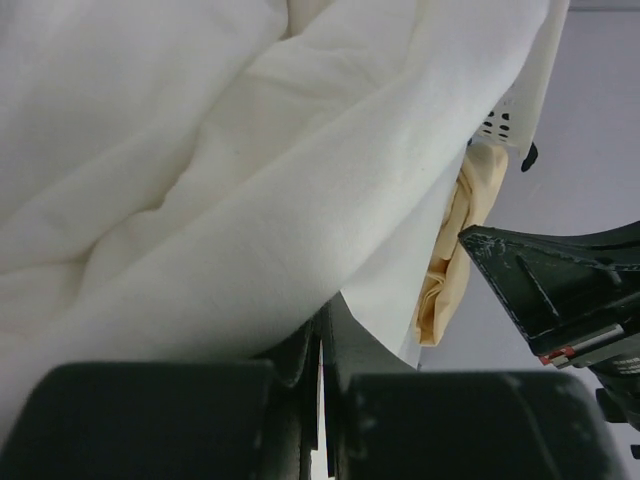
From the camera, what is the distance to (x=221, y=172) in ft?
0.323

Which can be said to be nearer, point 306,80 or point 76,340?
point 76,340

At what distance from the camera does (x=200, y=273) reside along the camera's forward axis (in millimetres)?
77

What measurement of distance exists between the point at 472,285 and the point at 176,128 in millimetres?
780

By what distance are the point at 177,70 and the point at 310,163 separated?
39 millimetres

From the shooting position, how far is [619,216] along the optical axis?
2.155ft

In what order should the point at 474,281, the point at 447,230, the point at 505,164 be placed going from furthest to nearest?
the point at 474,281
the point at 505,164
the point at 447,230

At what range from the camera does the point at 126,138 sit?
8.6 centimetres

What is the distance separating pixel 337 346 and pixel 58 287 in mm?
61

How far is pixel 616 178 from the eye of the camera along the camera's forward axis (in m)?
0.644

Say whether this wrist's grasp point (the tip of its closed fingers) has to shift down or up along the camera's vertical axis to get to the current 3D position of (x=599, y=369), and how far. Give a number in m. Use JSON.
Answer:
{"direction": "down", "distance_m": 0.065}

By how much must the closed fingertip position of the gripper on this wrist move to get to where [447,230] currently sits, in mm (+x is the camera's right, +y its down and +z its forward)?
(140, -31, 297)

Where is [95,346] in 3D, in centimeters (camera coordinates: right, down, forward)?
(-4.2, 1.9, 7.0)

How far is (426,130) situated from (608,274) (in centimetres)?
19.0

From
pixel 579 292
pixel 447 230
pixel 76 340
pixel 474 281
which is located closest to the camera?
pixel 76 340

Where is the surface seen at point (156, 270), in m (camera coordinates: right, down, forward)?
(-0.033, 0.006, 0.075)

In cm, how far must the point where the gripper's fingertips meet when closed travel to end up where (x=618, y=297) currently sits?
19.0

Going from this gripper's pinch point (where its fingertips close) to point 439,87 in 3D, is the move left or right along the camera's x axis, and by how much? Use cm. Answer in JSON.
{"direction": "right", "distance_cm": 3.3}

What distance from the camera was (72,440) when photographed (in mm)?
30

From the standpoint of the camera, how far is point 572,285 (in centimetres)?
23.7

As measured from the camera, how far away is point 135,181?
90 mm

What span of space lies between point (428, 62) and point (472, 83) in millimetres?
20

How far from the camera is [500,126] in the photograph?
29.0cm

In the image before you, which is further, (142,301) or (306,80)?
(306,80)

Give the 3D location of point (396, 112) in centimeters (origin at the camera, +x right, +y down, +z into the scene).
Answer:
(1.8, -3.3, 9.9)

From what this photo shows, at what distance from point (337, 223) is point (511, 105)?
0.236 meters

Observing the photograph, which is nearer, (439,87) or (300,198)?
(300,198)
